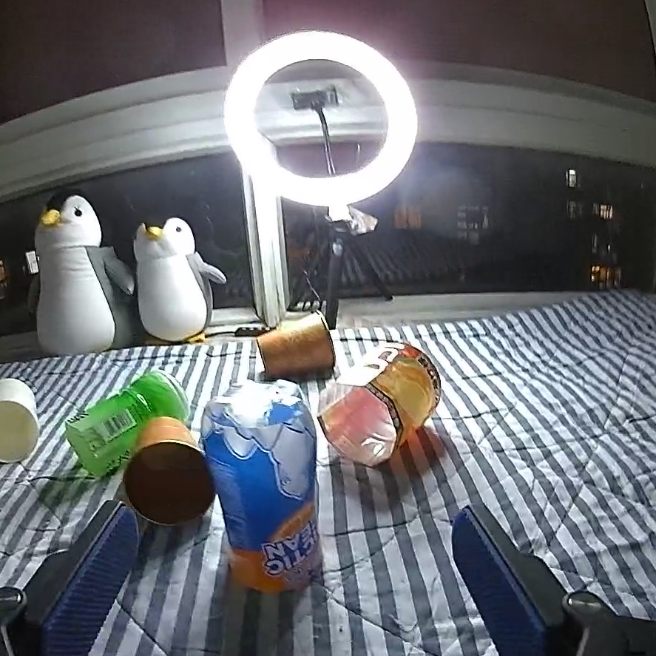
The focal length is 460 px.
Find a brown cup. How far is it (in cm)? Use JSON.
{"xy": [296, 348], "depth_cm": 56.2}
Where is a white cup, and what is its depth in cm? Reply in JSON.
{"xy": [9, 429], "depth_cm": 43.6}
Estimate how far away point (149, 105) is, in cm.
64.1
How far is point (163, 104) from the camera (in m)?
0.642
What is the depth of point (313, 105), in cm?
61.3
